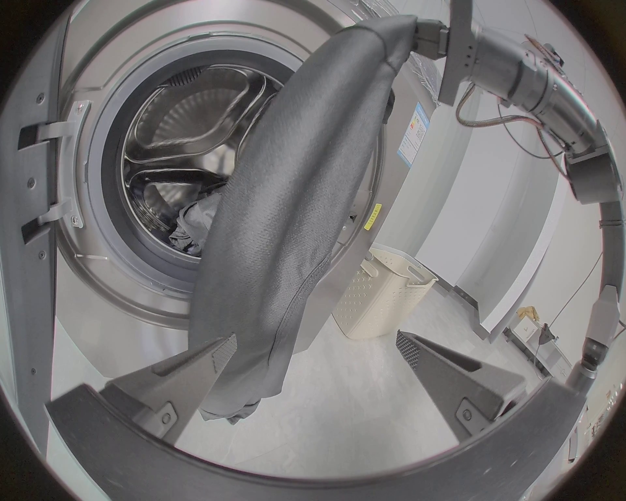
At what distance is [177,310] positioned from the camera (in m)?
0.197

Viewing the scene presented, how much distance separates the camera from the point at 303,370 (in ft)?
1.517

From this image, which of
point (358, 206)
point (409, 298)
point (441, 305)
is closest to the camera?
point (358, 206)

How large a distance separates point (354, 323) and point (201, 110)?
80.6 centimetres

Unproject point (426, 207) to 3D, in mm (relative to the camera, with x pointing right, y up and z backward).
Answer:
(1236, 456, -1604)

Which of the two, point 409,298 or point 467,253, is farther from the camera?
point 467,253

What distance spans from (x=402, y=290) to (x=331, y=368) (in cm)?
36.7

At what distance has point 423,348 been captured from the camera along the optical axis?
6.8 cm

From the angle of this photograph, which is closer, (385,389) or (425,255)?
(385,389)

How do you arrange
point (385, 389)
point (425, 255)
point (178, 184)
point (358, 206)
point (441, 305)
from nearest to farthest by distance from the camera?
point (358, 206)
point (178, 184)
point (385, 389)
point (441, 305)
point (425, 255)

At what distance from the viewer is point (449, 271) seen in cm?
184.6

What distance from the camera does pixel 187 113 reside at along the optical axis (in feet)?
0.859

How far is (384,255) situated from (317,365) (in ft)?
1.929

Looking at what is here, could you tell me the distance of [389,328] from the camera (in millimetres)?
719

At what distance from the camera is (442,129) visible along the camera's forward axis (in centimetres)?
108.2

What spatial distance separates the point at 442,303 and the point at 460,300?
2.512 ft

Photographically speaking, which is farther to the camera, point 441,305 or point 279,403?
point 441,305

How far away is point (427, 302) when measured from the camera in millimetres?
1289

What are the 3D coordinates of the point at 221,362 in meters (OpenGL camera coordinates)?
(-0.050, -0.062, -0.076)

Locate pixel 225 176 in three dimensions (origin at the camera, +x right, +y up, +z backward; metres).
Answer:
(-0.223, 0.186, -0.383)

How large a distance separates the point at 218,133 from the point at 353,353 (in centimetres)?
82.4

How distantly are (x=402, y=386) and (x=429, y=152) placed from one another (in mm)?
1639

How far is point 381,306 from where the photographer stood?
570 mm
